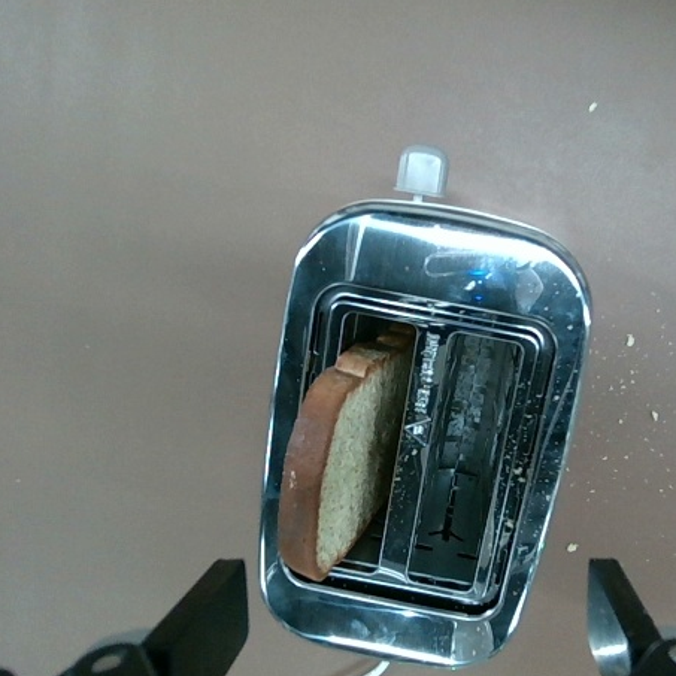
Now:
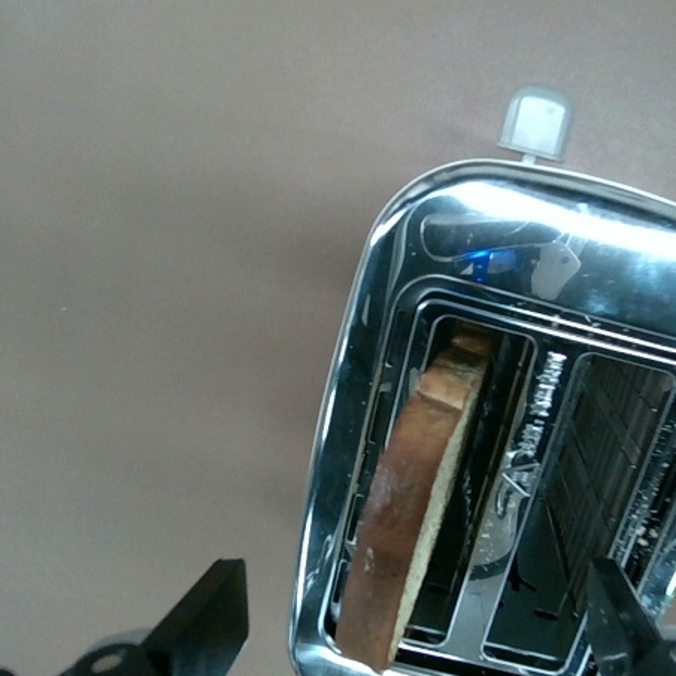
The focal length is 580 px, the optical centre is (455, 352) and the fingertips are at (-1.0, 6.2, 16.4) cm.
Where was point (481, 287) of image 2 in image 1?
[375, 290]
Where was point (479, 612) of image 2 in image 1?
[400, 543]
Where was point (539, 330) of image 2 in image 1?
[420, 318]
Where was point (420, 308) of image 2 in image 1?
[332, 308]
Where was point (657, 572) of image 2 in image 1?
[531, 500]
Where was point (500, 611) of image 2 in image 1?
[425, 550]
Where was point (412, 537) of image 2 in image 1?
[321, 461]
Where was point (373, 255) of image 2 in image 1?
[297, 272]
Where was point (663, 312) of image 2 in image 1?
[503, 297]
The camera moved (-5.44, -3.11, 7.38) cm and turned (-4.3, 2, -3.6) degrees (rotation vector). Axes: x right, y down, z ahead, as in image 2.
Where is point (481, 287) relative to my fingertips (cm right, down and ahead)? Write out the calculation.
In image 1: (375, 290)
Lens distortion: small
Without the rotation = (375, 290) rotated by (4.3, -2, 3.6) degrees = (359, 239)
Shift in x = 359 - 481 = -122 px
Pixels from centre = 359 - 455 = -96 px
Depth = (focal length * move right - pixels from centre * move ahead) / shift = (580 * (-5.44) - (-96) * 7.38) / (-122) = (-3155.2 - (-708.48)) / (-122) = -2446.72 / (-122) = 20.1 cm
Right of the camera = (x - centre x) * depth / focal length = (481 - 455) * 20.1 / 580 = 0.9 cm
Down from the camera = (y - centre y) * depth / focal length = (287 - 352) * 20.1 / 580 = -2.3 cm
Offset = (right, down, depth) - fingertips = (0.9, -2.3, 20.1) - (-1.0, 6.2, 16.4) = (1.9, -8.5, 3.7) cm
Is that point where the fingertips would close? no
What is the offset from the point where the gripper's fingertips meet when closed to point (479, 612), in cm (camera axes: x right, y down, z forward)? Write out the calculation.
In image 1: (400, 543)
Lens distortion: small
Without the rotation = (400, 543) rotated by (4.3, -2, 3.6) degrees = (371, 492)
Shift in y = 492 - 612 = -120 px
Pixels from centre = 492 - 352 = 140 px
Depth = (focal length * move down - pixels from centre * move ahead) / shift = (580 * (-3.11) - 140 * 7.38) / (-120) = (-1803.8 - 1033.2) / (-120) = -2837 / (-120) = 23.6 cm
Right of the camera = (x - centre x) * depth / focal length = (479 - 455) * 23.6 / 580 = 1.0 cm
Down from the camera = (y - centre y) * depth / focal length = (612 - 352) * 23.6 / 580 = 10.6 cm
Offset = (right, down, depth) - fingertips = (1.0, 10.6, 23.6) - (-1.0, 6.2, 16.4) = (2.0, 4.4, 7.2) cm
Is that point where the fingertips would close? no
